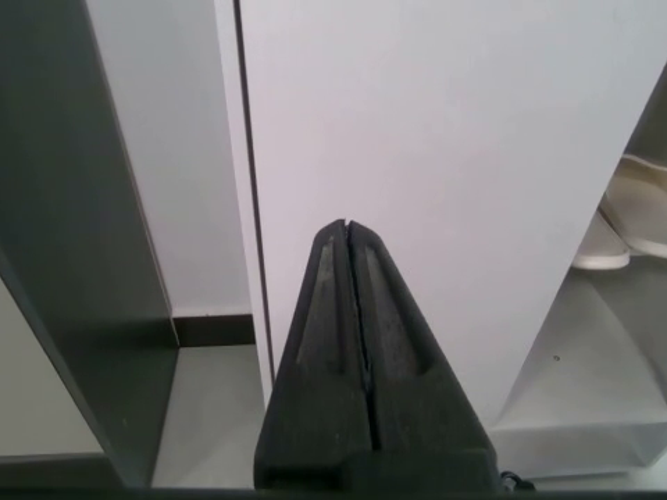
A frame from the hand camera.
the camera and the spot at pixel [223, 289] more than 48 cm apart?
yes
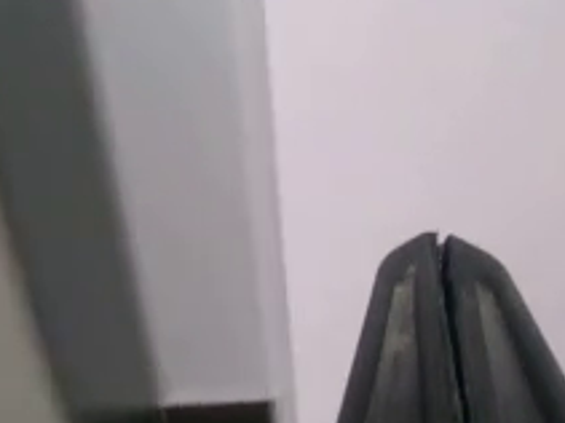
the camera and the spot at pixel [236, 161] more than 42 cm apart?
yes
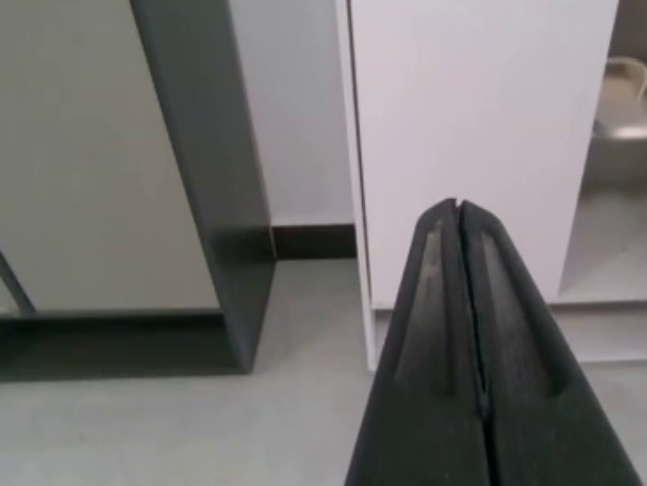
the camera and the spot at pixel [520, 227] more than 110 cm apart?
no
